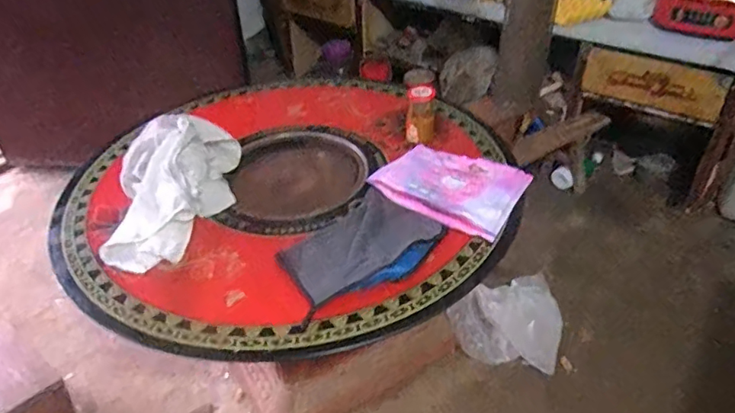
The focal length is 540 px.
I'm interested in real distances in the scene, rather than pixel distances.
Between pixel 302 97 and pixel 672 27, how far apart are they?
3.080ft

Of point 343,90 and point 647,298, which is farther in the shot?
point 647,298

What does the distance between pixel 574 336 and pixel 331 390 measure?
63.9 cm

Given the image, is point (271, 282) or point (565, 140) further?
point (565, 140)

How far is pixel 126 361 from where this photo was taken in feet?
4.464

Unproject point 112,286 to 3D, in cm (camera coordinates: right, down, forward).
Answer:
(-39.7, 12.5, 84.5)

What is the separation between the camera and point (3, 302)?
1.491 meters

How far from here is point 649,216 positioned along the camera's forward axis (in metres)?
1.641

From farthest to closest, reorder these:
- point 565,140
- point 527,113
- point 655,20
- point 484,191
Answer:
point 565,140, point 655,20, point 527,113, point 484,191

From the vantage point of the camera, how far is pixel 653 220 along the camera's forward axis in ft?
5.354

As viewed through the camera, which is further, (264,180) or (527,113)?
(527,113)

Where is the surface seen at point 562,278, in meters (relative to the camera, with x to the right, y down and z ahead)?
(0.542, 0.200, 1.507)

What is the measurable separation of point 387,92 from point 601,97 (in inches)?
25.67

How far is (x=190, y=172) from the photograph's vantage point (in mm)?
967

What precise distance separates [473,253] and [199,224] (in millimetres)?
469

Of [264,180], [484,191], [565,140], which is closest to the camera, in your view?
[484,191]

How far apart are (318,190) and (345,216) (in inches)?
6.09

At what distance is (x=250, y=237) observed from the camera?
0.935 meters

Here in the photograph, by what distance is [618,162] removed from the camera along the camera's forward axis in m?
1.723

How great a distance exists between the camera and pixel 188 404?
1.287 meters

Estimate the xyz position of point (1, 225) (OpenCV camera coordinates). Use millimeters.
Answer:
(-1061, 56, 1570)

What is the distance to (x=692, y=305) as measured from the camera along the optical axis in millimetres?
1354

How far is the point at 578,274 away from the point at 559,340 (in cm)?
23.2
